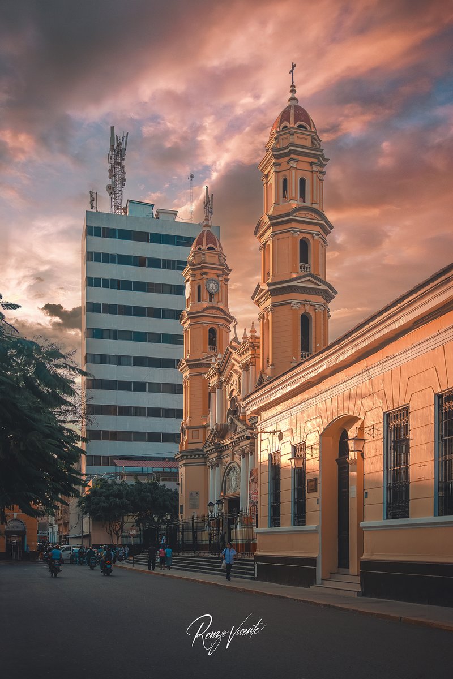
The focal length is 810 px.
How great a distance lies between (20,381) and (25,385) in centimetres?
21

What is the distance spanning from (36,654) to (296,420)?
48.7 ft

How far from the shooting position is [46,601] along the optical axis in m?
18.2

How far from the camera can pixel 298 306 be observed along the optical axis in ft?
128

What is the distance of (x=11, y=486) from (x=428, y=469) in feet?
27.3

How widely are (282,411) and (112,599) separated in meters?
8.80

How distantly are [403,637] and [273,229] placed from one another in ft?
97.8

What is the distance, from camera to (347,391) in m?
19.8

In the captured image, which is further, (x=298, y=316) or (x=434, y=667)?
(x=298, y=316)

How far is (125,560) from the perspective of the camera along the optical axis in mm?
50000

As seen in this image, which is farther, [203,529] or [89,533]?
[89,533]

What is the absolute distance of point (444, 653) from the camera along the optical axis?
9.72 meters

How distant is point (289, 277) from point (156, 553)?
14768 millimetres

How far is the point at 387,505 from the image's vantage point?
1728 cm

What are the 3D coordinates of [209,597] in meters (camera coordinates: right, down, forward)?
(-0.41, 6.07, 19.02)

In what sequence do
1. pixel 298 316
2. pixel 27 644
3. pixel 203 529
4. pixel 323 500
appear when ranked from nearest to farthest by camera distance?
pixel 27 644 → pixel 323 500 → pixel 298 316 → pixel 203 529

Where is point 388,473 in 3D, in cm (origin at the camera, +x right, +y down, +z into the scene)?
(349, 288, 1742)

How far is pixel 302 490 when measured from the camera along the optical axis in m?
23.1

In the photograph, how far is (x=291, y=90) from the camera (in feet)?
139

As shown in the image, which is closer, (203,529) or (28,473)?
(28,473)

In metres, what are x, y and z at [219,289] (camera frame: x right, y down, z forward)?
(-0.45, -3.47, 56.09)

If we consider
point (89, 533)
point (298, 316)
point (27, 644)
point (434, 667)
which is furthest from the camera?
point (89, 533)

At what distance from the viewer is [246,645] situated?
10.4 metres
